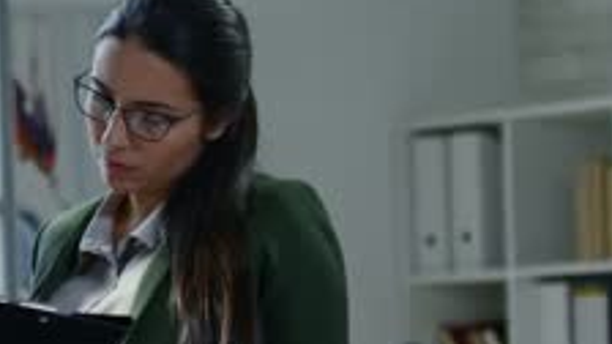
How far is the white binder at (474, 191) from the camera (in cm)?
878.2
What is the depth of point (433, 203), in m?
8.87
